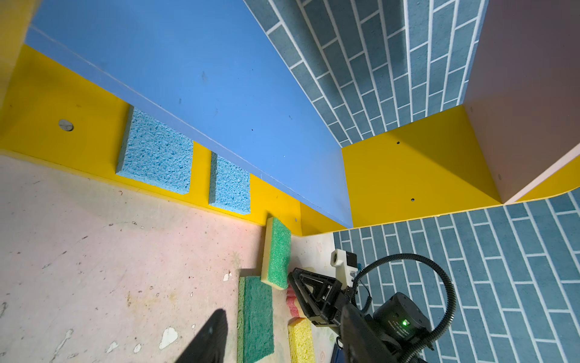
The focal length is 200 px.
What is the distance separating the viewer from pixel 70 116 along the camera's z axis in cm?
19.1

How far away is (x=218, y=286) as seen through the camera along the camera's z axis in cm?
30.4

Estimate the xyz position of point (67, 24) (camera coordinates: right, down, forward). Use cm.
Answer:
(-10.1, -7.7, 9.6)

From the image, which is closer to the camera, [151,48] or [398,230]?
[151,48]

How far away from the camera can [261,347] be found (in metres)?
0.328

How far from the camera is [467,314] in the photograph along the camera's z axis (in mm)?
586

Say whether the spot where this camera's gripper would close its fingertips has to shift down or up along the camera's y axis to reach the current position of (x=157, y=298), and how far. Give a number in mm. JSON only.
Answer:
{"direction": "down", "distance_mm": 55}

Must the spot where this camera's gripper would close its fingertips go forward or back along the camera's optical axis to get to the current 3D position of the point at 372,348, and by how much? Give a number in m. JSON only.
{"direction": "back", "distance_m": 0.028}

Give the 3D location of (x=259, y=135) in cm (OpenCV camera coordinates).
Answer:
(-2.4, -6.1, 21.5)

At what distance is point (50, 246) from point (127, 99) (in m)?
0.150

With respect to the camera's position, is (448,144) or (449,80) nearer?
(448,144)

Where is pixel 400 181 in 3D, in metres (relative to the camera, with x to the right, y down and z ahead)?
(0.258, -0.034, 0.443)

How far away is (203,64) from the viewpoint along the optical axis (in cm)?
16.6

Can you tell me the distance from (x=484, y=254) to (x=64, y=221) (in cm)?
90.2

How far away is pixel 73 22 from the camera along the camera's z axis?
0.322 feet

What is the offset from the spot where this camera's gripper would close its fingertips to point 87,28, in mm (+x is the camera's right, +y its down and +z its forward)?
(-97, -131, 8)

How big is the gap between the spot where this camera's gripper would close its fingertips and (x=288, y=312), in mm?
386

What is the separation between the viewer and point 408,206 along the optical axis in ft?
1.389

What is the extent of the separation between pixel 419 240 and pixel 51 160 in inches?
33.86

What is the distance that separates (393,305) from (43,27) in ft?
1.383

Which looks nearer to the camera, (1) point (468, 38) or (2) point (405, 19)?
(2) point (405, 19)

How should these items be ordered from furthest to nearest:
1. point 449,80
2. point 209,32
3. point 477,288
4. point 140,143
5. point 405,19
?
point 477,288, point 449,80, point 405,19, point 140,143, point 209,32

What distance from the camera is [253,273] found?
1.215ft

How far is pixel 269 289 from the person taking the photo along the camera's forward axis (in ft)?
1.221

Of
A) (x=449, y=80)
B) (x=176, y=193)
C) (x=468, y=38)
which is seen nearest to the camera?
(x=176, y=193)

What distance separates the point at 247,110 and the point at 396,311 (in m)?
0.334

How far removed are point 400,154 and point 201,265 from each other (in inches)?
17.82
